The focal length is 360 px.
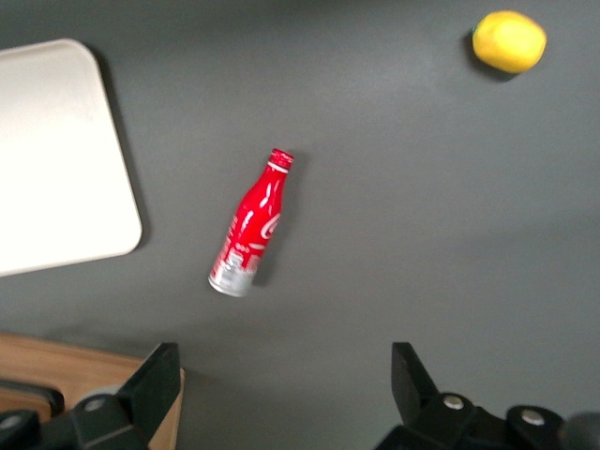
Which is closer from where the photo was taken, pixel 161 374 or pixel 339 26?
pixel 161 374

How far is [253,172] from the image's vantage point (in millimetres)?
463

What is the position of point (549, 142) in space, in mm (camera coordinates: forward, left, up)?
(456, -313, 107)

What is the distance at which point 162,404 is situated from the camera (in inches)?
4.87

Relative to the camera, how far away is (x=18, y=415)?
9.3 centimetres

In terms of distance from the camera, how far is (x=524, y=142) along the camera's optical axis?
17.95 inches

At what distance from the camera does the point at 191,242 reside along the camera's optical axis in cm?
48.0

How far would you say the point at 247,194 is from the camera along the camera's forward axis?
0.442 m

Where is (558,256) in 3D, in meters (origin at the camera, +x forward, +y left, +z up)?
(0.484, -0.344, -0.042)

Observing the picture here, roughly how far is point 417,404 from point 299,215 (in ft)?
1.238

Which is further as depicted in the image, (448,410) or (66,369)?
(66,369)

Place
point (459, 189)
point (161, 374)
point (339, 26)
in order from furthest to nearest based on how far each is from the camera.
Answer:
point (459, 189) > point (339, 26) > point (161, 374)

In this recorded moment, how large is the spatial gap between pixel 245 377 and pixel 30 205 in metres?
0.369

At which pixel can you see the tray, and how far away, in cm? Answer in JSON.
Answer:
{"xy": [56, 159], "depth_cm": 45.5}

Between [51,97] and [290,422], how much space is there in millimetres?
542

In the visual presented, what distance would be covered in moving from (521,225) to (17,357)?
0.691 metres

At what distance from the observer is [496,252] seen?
48.2 centimetres

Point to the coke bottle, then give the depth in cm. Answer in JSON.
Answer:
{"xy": [252, 228], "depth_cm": 42.8}

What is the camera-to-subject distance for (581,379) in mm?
518
